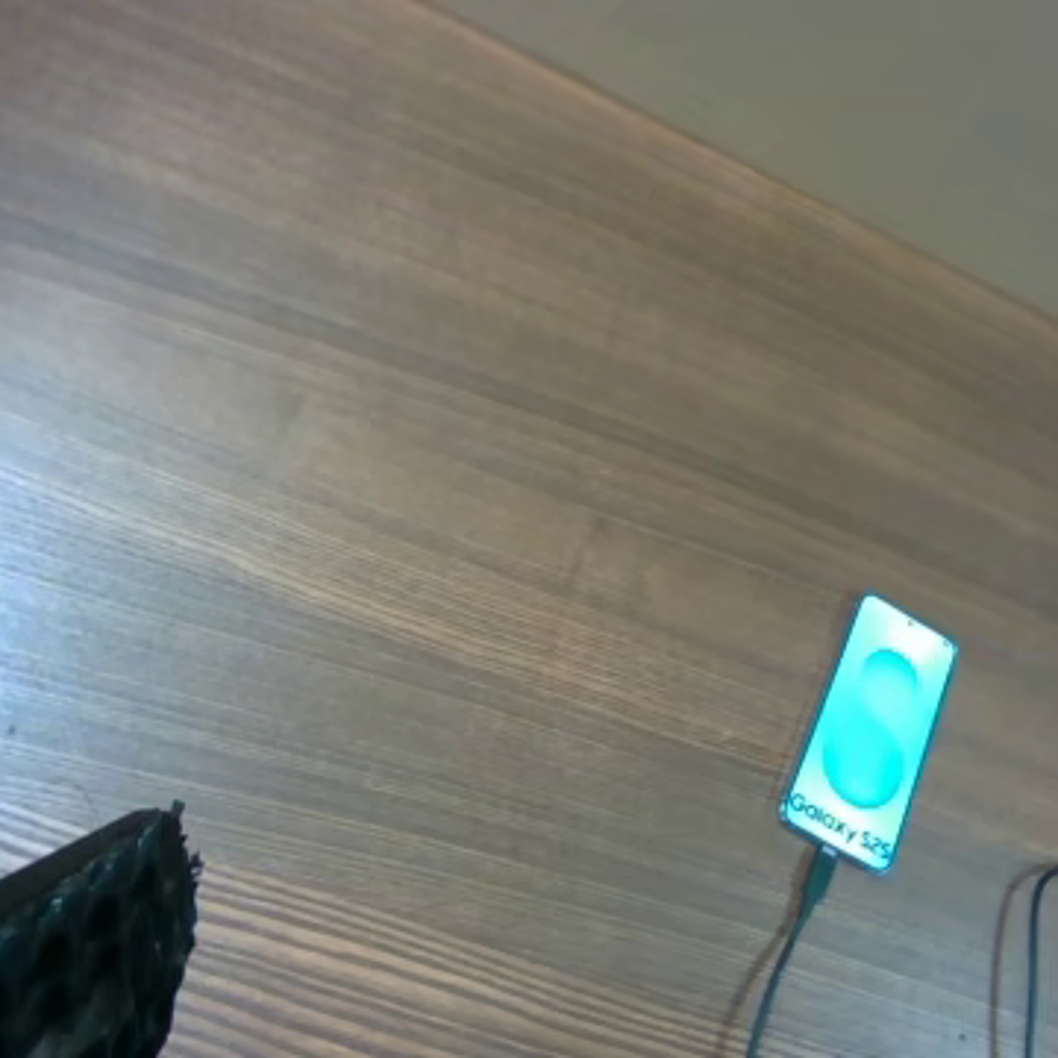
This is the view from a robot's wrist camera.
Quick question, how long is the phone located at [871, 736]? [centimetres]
Best guess, 14.5 centimetres.
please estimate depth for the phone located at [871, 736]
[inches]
Close to 21.1 inches.
